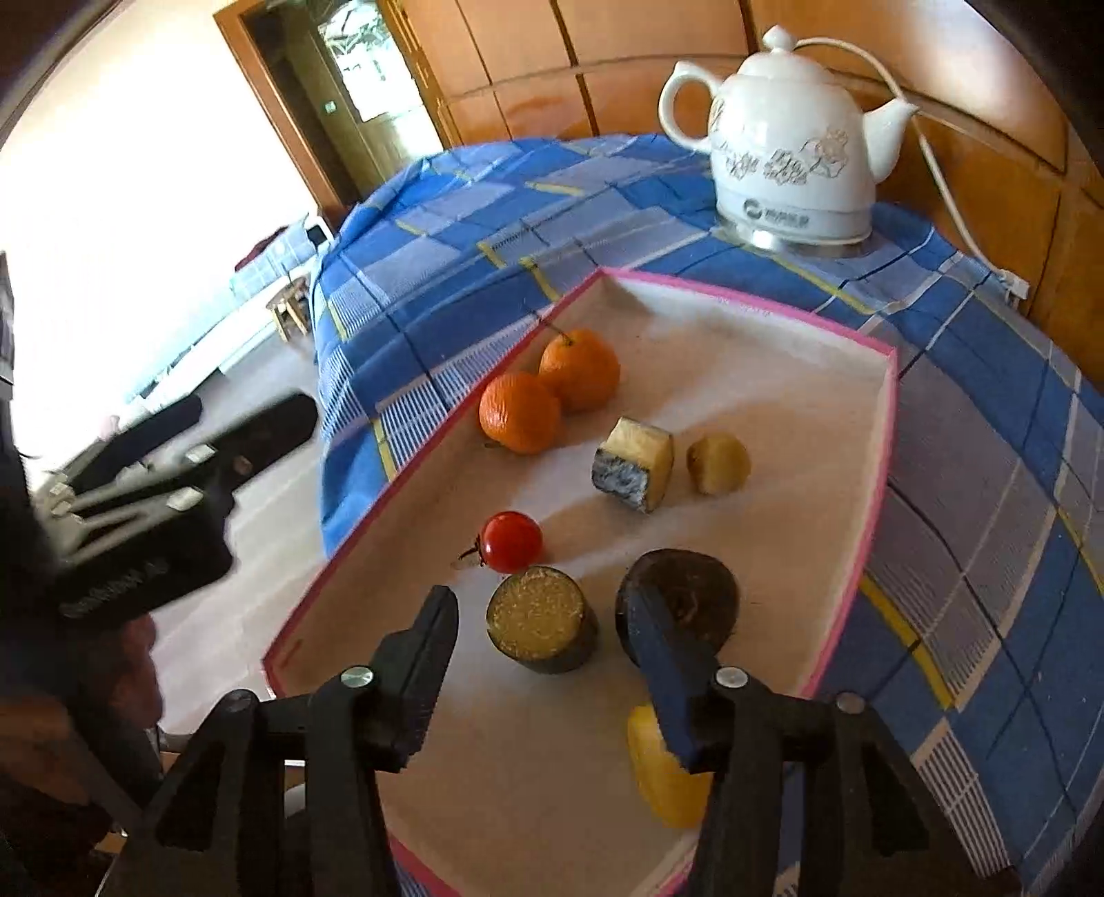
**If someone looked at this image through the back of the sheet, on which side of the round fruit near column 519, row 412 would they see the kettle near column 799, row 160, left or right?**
left

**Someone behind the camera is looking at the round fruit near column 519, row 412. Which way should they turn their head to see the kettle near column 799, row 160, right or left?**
right

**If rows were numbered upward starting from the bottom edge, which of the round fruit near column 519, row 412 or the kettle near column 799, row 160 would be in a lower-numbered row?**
the round fruit

